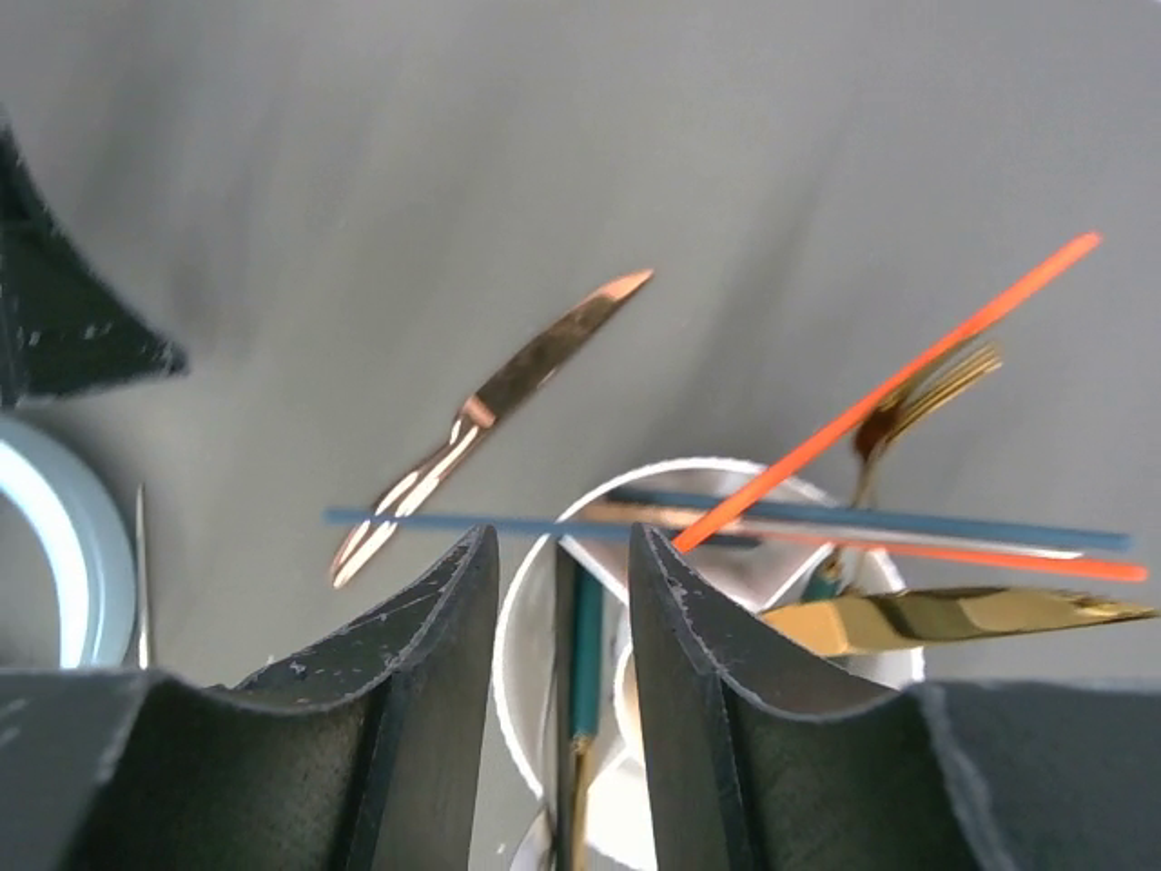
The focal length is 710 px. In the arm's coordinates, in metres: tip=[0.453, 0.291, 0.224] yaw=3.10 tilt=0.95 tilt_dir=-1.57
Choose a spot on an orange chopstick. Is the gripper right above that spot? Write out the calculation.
Orange chopstick: at (731, 507)
Where the gripper would land: (585, 520)
Error right in the image: about 0.052 m
Error up in the image: about 0.005 m
Image right, in the arm's axes = (cos(yaw), sin(yaw)) = (cos(3.10), sin(3.10)) = (-0.999, 0.042)
Image up, in the arm's axes = (-sin(yaw), cos(yaw)) = (-0.042, -0.999)
Move = error right * image right + error up * image up = 0.052 * (-0.999, 0.042) + 0.005 * (-0.042, -0.999) = (-0.052, -0.003) m
Goal = tip + move = (0.453, 0.291) + (-0.052, -0.003) = (0.401, 0.288) m
Distance to move = sqrt((-0.052)^2 + (-0.003)^2) = 0.052 m
Lined up (within 0.02 m)? 0.052 >= 0.02, so no
